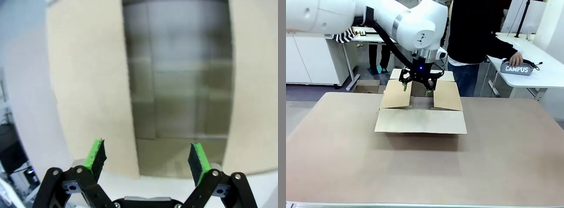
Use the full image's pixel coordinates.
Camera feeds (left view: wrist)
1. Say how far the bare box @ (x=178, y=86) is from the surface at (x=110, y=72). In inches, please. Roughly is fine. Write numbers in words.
Five inches.
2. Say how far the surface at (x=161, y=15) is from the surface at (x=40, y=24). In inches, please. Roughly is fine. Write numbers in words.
Eleven inches.
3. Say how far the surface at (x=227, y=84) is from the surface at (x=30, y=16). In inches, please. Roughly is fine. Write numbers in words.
Eighteen inches.
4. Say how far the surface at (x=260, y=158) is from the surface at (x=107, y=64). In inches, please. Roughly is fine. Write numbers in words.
Eight inches.
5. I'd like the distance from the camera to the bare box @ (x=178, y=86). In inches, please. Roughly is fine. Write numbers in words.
Ten inches.
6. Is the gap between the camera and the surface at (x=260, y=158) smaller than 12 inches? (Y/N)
Y.
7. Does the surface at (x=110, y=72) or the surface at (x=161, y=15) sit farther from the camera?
The surface at (x=161, y=15).
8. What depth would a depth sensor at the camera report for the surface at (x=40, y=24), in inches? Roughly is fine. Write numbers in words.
Eleven inches.
